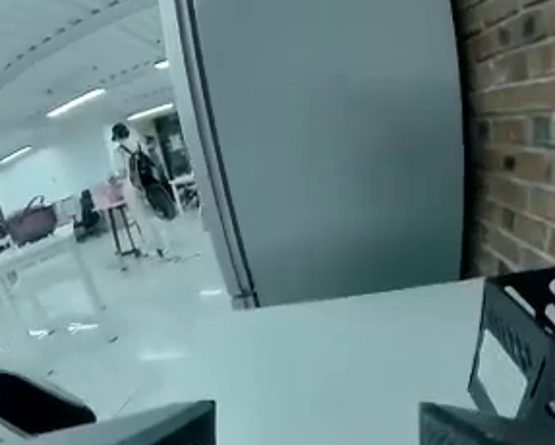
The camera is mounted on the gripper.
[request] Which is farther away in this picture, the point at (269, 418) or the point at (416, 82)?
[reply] The point at (416, 82).
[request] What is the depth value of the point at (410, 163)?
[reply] 538mm.
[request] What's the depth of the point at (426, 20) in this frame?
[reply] 461mm.
